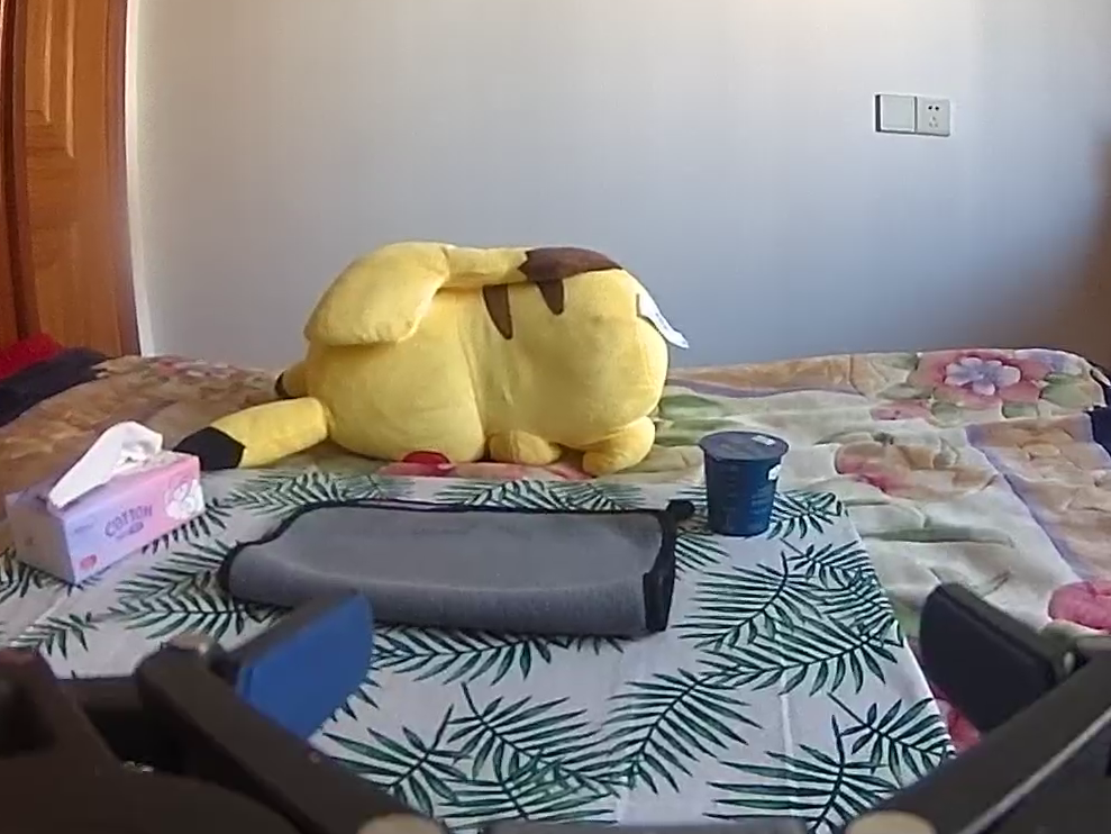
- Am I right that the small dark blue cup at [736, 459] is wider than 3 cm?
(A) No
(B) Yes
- B
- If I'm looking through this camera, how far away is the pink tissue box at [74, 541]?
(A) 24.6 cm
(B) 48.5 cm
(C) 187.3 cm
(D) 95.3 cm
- B
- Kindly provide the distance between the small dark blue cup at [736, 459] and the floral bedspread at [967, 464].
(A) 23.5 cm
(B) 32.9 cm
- B
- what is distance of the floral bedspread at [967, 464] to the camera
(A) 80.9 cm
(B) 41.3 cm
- A
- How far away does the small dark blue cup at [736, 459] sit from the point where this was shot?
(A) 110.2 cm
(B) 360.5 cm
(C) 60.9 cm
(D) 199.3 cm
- C
